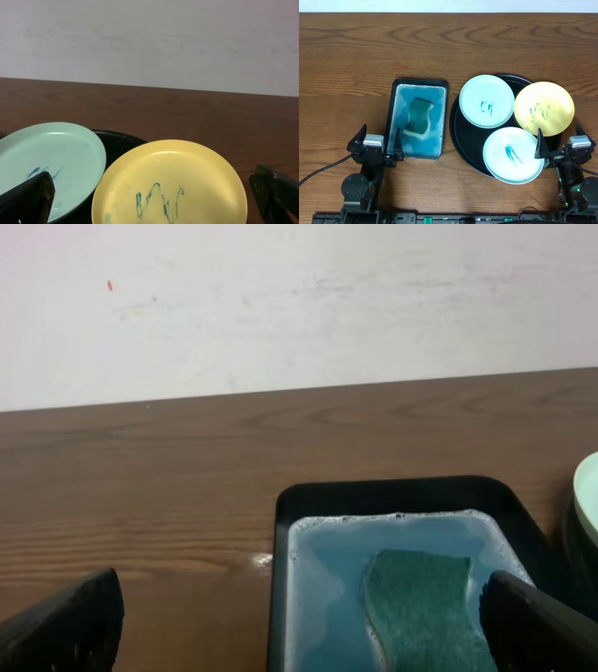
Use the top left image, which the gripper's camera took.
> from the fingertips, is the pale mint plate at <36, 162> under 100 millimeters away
no
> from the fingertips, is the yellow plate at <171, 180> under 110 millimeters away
no
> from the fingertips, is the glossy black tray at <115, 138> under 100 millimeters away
no
